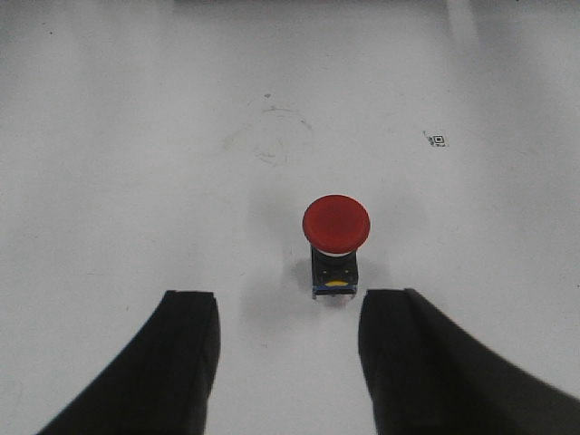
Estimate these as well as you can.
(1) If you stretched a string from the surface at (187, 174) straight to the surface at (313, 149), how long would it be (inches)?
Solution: 4.2 in or so.
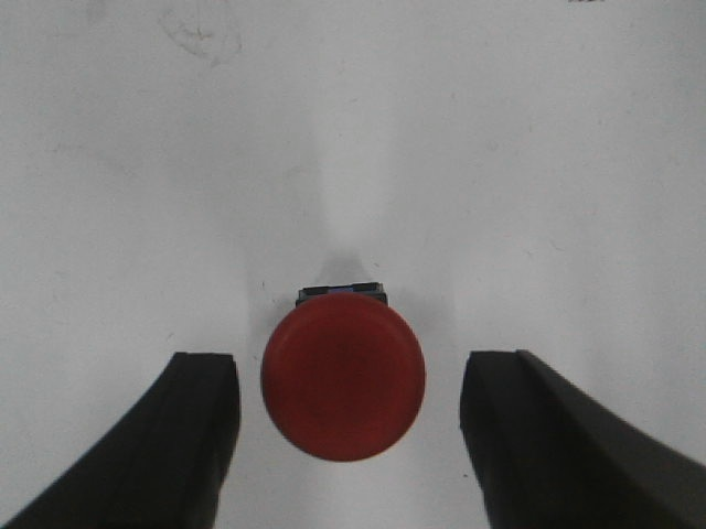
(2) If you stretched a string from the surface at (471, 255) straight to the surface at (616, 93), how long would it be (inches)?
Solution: 3.3 in or so.
